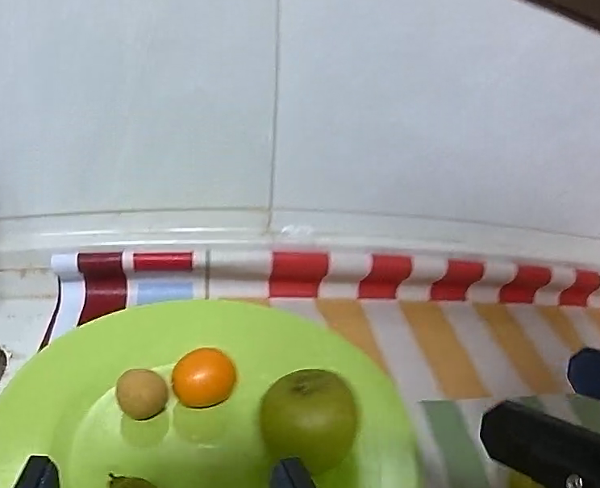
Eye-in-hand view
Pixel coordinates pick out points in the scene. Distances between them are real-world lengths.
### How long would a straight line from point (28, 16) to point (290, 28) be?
6.7 inches.

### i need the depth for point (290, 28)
12.2 inches.

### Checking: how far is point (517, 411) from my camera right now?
5.2 inches.

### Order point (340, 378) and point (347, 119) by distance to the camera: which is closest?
Point (340, 378).

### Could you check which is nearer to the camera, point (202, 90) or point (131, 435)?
Point (131, 435).

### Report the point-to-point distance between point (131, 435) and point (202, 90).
8.7 inches.

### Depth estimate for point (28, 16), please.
10.4 inches.

